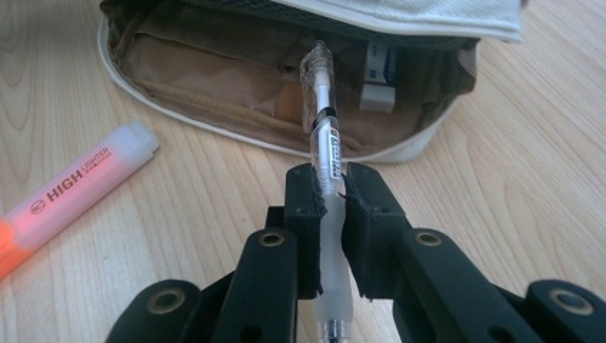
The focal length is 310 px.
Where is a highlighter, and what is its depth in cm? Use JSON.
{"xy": [72, 186], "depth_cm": 15.9}
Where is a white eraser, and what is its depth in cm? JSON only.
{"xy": [378, 75], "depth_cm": 17.1}
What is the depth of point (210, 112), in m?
0.184
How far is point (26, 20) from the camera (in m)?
0.237
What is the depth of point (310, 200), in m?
0.080
